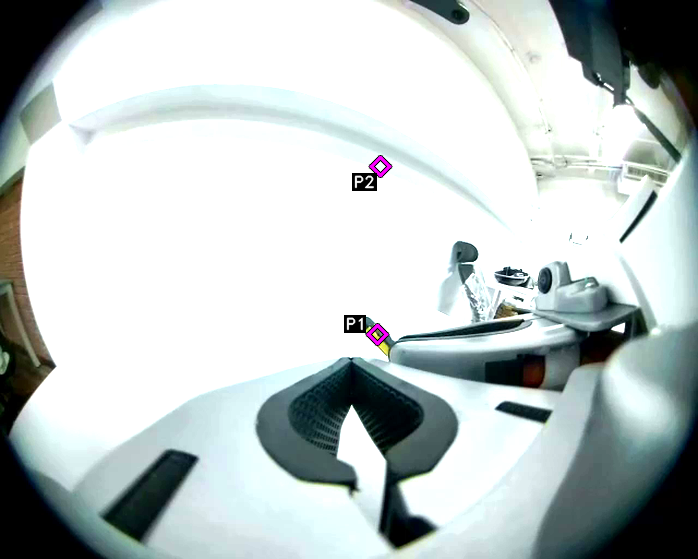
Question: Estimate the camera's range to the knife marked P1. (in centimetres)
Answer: 12.7 centimeters or so.

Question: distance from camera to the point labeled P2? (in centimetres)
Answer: It's about 74.4 centimeters away.

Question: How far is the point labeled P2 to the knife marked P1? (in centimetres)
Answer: Best guess: 88.7 centimeters.

